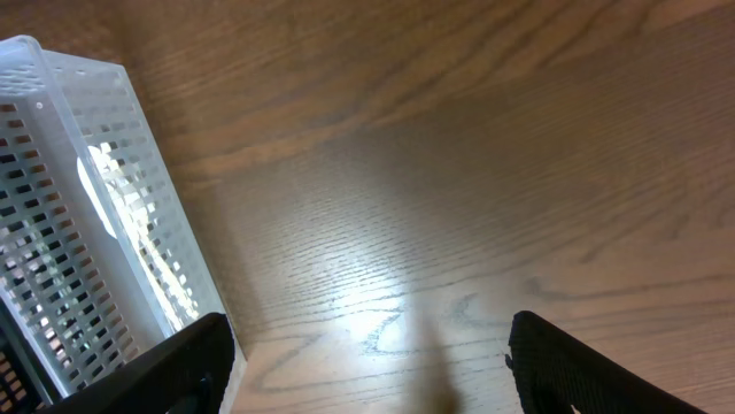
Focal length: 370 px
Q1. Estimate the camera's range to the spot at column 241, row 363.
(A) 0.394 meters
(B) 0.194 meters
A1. A

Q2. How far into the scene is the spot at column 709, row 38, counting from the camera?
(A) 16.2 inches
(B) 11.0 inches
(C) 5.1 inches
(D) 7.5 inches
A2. B

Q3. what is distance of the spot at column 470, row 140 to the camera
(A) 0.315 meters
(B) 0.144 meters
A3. A

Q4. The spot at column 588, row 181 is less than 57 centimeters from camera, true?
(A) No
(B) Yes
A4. B

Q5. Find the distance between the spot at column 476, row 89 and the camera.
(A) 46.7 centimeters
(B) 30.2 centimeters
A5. B

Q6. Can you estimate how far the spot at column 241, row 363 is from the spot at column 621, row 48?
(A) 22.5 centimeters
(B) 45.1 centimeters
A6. B

